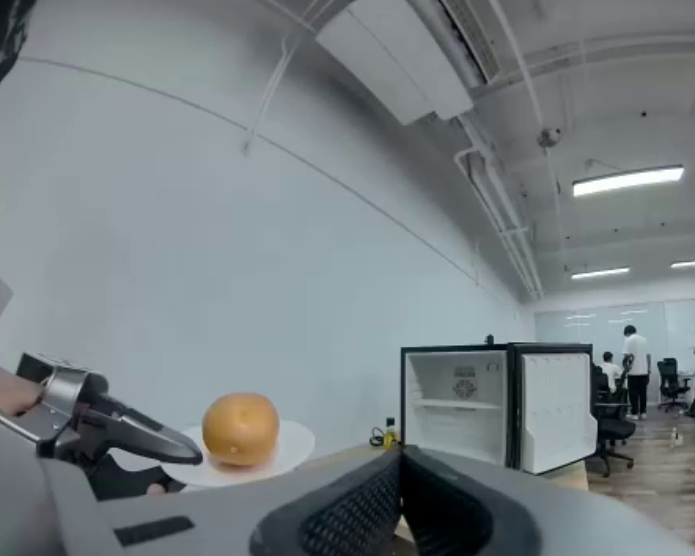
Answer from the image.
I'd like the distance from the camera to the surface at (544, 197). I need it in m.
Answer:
About 2.57 m from the camera.
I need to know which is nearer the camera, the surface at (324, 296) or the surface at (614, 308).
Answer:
The surface at (324, 296) is the nearer one.
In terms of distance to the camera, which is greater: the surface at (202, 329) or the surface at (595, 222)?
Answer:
The surface at (595, 222) is further away.
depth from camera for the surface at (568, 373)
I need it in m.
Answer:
Looks like 0.51 m.
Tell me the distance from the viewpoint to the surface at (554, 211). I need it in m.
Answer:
About 2.73 m from the camera.
